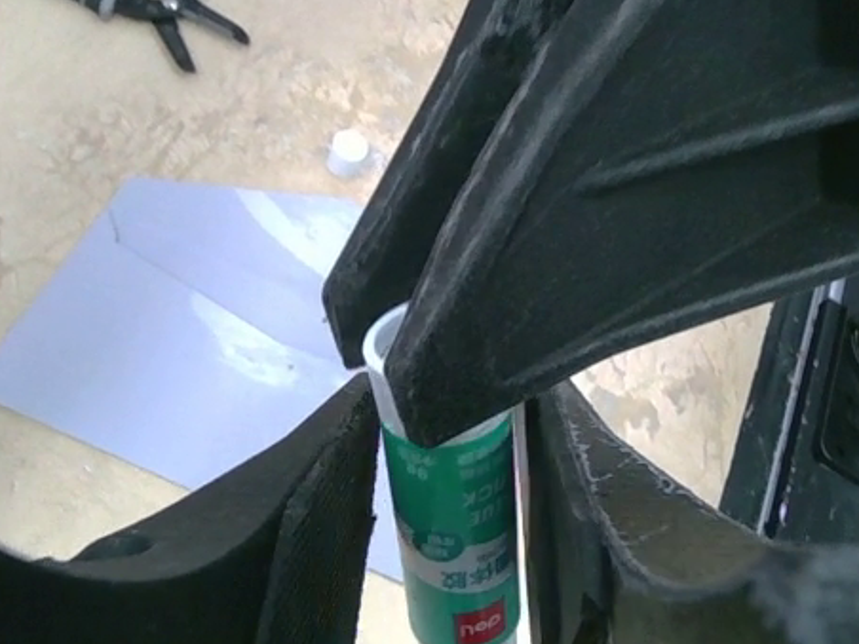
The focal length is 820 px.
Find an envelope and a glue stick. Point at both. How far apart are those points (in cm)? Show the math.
Envelope: at (164, 354), depth: about 39.2 cm
Glue stick: at (449, 477), depth: about 11.1 cm
Gap across the image: about 15.8 cm
Depth gap = 39.2 - 11.1 = 28.1 cm
Total distance = sqrt(gap across the image^2 + depth gap^2) = sqrt(15.8^2 + 28.1^2) = 32.2 cm
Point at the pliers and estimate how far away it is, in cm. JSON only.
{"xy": [152, 0], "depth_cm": 48.2}
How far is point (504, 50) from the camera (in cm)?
11.1
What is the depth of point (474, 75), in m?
0.111
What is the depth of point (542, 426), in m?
0.125
